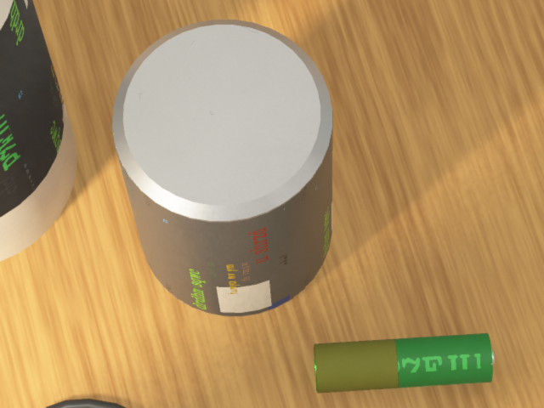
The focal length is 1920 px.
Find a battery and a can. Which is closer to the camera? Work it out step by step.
Battery: pixel (403, 363), depth ≈ 70.3 cm
Can: pixel (228, 165), depth ≈ 63.4 cm
Compare the depths: 63.4 < 70.3
Closer to the camera: can
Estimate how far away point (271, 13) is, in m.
0.776
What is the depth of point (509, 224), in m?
0.741
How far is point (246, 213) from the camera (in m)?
0.630
